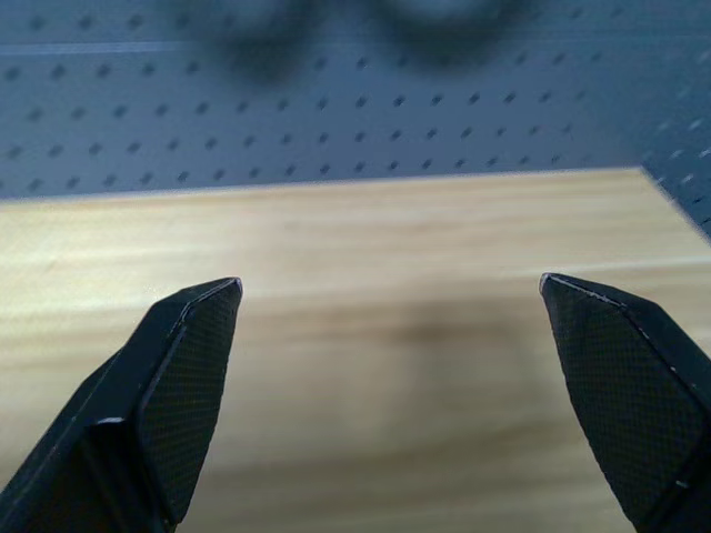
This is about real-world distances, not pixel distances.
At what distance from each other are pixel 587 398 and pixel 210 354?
73 millimetres

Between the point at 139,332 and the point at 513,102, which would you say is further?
the point at 513,102

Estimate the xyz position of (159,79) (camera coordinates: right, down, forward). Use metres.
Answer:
(-0.105, -0.103, 0.238)

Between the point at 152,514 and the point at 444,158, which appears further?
the point at 444,158

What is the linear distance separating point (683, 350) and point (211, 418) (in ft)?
0.264

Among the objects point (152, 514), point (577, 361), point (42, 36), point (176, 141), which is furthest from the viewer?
point (176, 141)

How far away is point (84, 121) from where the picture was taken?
0.823 feet

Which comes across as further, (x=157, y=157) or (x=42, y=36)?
(x=157, y=157)

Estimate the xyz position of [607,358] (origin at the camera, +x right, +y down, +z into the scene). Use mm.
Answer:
(46, 16, 78)

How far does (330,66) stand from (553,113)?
15.0cm

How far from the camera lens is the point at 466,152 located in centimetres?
29.9

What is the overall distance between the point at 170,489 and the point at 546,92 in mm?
292

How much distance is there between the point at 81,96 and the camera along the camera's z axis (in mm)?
240

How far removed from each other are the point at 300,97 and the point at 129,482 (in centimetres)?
23.3

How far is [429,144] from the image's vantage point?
0.291 meters

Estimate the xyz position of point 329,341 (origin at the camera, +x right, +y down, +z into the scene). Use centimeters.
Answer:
(-1.0, 3.5, 20.1)

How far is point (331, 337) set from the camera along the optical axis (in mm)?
203

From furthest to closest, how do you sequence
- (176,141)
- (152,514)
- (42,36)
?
1. (176,141)
2. (42,36)
3. (152,514)

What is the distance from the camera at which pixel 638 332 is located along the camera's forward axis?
0.230 ft

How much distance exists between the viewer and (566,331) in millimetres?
93

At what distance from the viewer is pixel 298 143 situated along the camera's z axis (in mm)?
277

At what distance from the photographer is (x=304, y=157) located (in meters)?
0.286

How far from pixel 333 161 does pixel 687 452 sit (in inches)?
10.08
